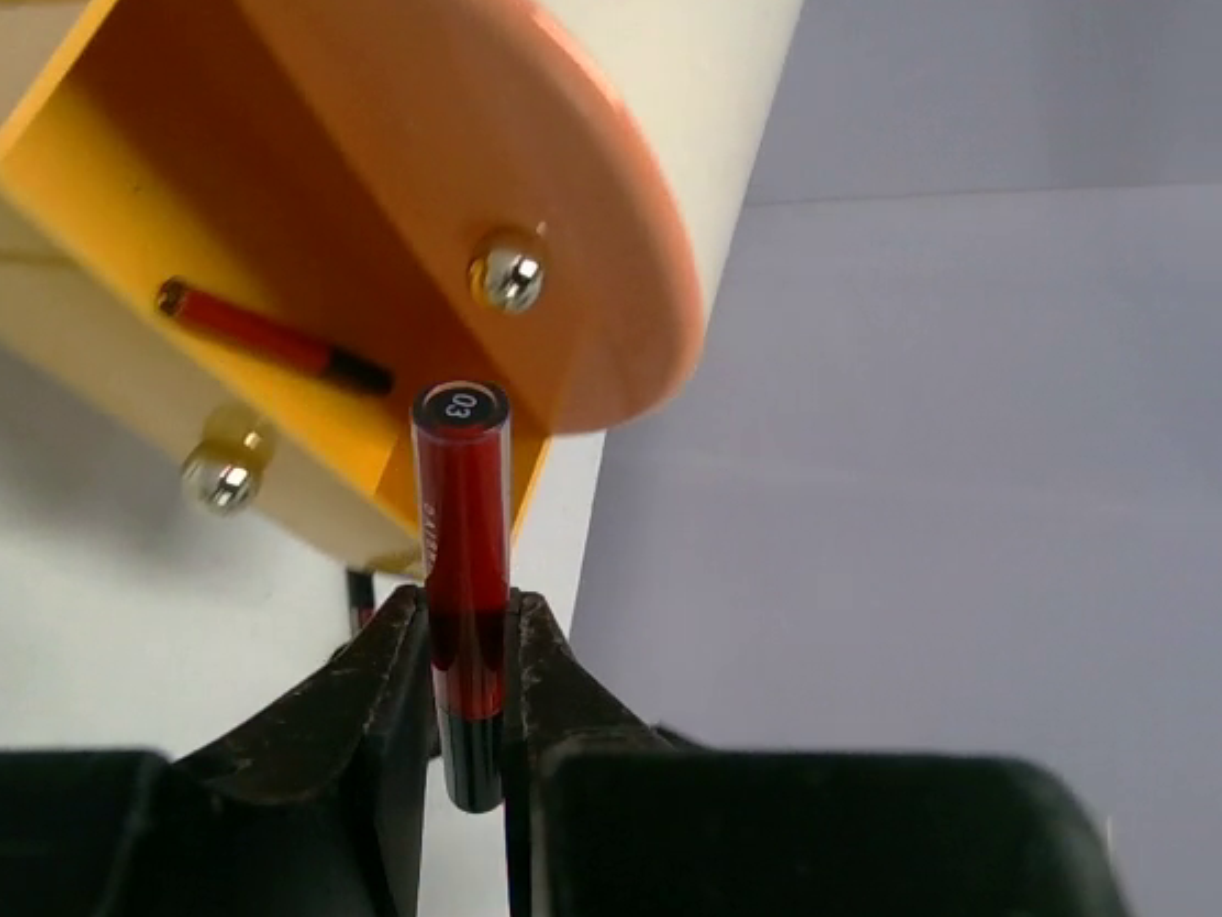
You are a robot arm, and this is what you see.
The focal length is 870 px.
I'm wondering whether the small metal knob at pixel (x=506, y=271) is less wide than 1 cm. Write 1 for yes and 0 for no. 0
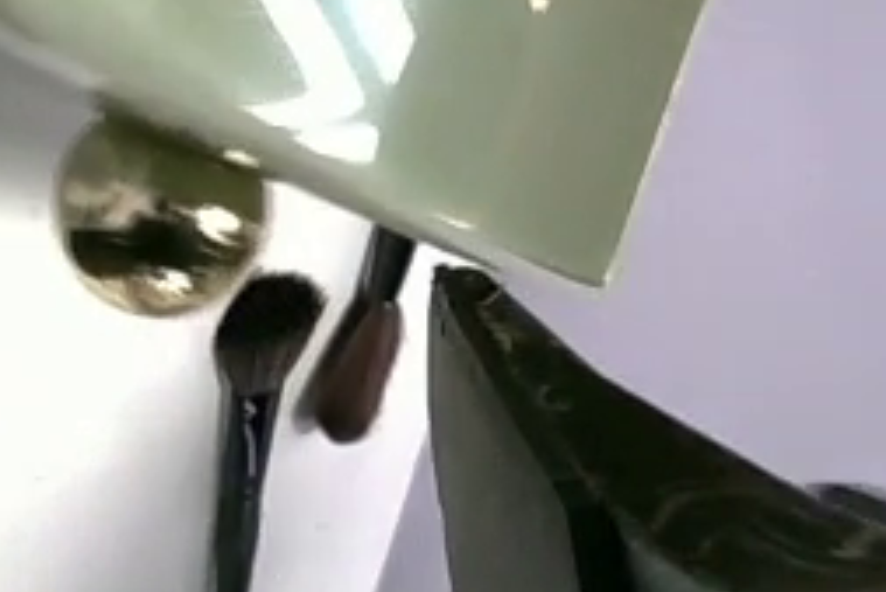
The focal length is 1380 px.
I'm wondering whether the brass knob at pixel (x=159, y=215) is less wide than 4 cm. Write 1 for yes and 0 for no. 1
